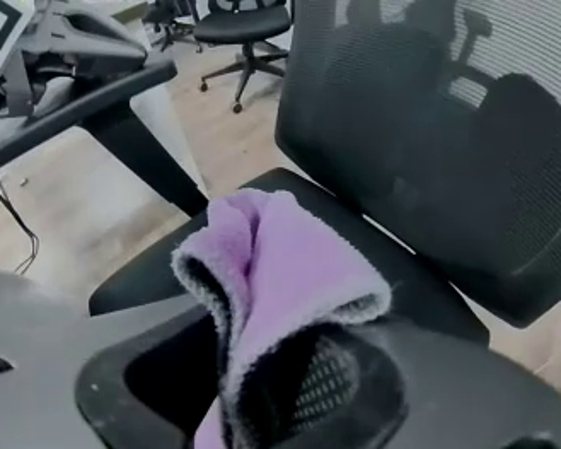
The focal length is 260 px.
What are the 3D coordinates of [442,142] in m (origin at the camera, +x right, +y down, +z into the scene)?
(0.176, -0.080, 0.247)

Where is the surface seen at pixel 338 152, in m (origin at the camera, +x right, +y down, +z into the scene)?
(0.085, -0.101, 0.360)

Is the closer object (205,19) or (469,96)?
(469,96)

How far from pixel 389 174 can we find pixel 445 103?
116 millimetres

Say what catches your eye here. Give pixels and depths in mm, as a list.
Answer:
- seat [150, 265]: 386 mm
- cloth [282, 272]: 93 mm

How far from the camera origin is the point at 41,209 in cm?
104.5

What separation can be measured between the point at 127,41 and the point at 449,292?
21.01 inches

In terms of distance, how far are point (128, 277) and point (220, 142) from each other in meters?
0.96

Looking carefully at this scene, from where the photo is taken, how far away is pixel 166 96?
474 mm

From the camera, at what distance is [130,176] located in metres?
1.12

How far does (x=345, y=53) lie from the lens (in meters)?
0.27

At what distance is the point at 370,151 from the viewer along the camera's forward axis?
32.0cm

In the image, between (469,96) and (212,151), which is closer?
(469,96)

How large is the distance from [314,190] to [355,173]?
119mm

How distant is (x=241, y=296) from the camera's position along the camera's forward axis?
91 millimetres

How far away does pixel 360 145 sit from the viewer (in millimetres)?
327

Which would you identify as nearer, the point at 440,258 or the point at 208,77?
the point at 440,258

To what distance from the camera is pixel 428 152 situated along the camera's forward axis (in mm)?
265
